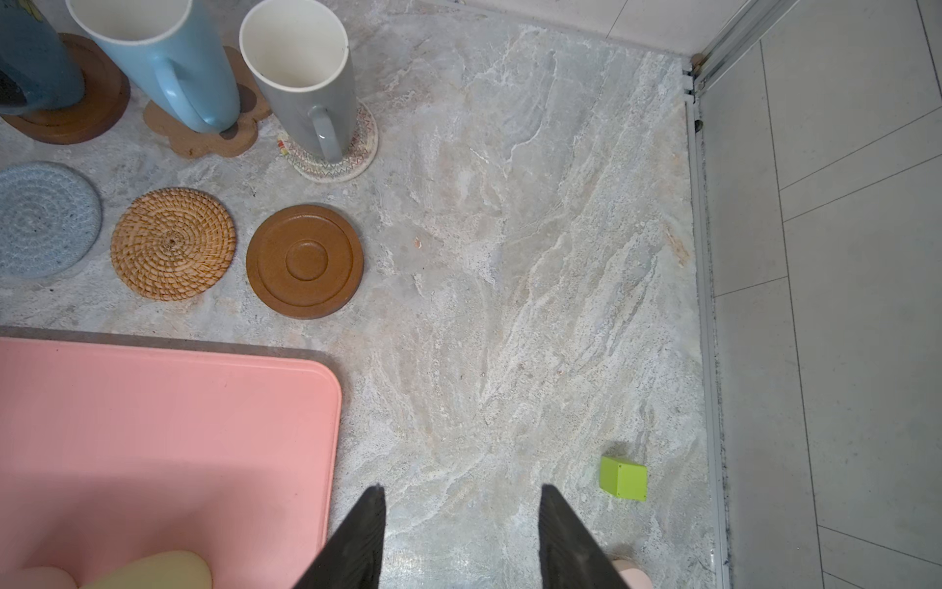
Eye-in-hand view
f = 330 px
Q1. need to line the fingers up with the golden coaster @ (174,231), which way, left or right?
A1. left

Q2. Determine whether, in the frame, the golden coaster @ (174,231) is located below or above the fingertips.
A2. above

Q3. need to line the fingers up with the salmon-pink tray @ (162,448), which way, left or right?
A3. left

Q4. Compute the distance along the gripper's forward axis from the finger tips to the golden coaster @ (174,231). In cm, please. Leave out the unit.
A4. 26.3

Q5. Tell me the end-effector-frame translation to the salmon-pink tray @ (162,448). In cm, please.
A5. left by 25.4, then down by 14.0, then forward by 15.2

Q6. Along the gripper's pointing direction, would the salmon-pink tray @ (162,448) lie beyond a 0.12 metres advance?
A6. yes

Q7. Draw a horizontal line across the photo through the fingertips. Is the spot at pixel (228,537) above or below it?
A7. below

